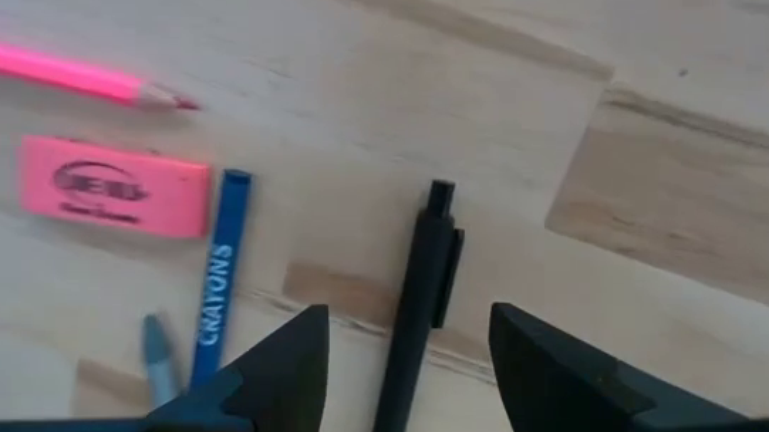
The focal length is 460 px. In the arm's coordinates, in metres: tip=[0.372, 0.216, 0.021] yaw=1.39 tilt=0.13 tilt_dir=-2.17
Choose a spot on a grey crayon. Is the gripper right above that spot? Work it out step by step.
Grey crayon: pixel (157, 355)
Going straight down, the gripper lands at: (417, 290)
Error right in the image ~ -0.078 m
Error up in the image ~ -0.024 m
Image right, in the arm's axes = (cos(yaw), sin(yaw)) = (cos(1.39), sin(1.39)) = (0.180, 0.984)
Image up, in the arm's axes = (-sin(yaw), cos(yaw)) = (-0.984, 0.180)
Move = error right * image right + error up * image up = -0.078 * (0.180, 0.984) + (-0.024) * (-0.984, 0.180) = (0.010, -0.081) m
Target = tip + move = (0.372, 0.216) + (0.010, -0.081) = (0.382, 0.135) m
Length of the move = sqrt(0.010**2 + (-0.081)**2) = 0.082 m
Lined up (within 0.02 m)? 0.082 >= 0.02, so no
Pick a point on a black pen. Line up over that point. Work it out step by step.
Black pen: pixel (412, 321)
Going straight down, the gripper lands at: (417, 290)
Error right in the image ~ 0.000 m
Error up in the image ~ -0.009 m
Image right, in the arm's axes = (cos(yaw), sin(yaw)) = (cos(1.39), sin(1.39)) = (0.180, 0.984)
Image up, in the arm's axes = (-sin(yaw), cos(yaw)) = (-0.984, 0.180)
Move = error right * image right + error up * image up = 0.000 * (0.180, 0.984) + (-0.009) * (-0.984, 0.180) = (0.009, -0.002) m
Target = tip + move = (0.372, 0.216) + (0.009, -0.002) = (0.381, 0.214) m
Length of the move = sqrt(0.009**2 + (-0.002)**2) = 0.009 m
Lined up before the move (within 0.02 m)? 0.009 < 0.02, so yes
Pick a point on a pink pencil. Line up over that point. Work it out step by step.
Pink pencil: pixel (37, 64)
Going straight down, the gripper lands at: (417, 290)
Error right in the image ~ -0.101 m
Error up in the image ~ 0.060 m
Image right, in the arm's axes = (cos(yaw), sin(yaw)) = (cos(1.39), sin(1.39)) = (0.180, 0.984)
Image up, in the arm's axes = (-sin(yaw), cos(yaw)) = (-0.984, 0.180)
Move = error right * image right + error up * image up = -0.101 * (0.180, 0.984) + 0.060 * (-0.984, 0.180) = (-0.077, -0.089) m
Target = tip + move = (0.372, 0.216) + (-0.077, -0.089) = (0.295, 0.127) m
Length of the move = sqrt((-0.077)**2 + (-0.089)**2) = 0.118 m
Lined up before the move (within 0.02 m)? 0.118 >= 0.02, so no
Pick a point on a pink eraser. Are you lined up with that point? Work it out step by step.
Pink eraser: pixel (114, 179)
Going straight down, the gripper lands at: (417, 290)
Error right in the image ~ -0.083 m
Error up in the image ~ 0.030 m
Image right, in the arm's axes = (cos(yaw), sin(yaw)) = (cos(1.39), sin(1.39)) = (0.180, 0.984)
Image up, in the arm's axes = (-sin(yaw), cos(yaw)) = (-0.984, 0.180)
Move = error right * image right + error up * image up = -0.083 * (0.180, 0.984) + 0.030 * (-0.984, 0.180) = (-0.044, -0.076) m
Target = tip + move = (0.372, 0.216) + (-0.044, -0.076) = (0.328, 0.140) m
Length of the move = sqrt((-0.044)**2 + (-0.076)**2) = 0.088 m
Lined up (within 0.02 m)? 0.088 >= 0.02, so no
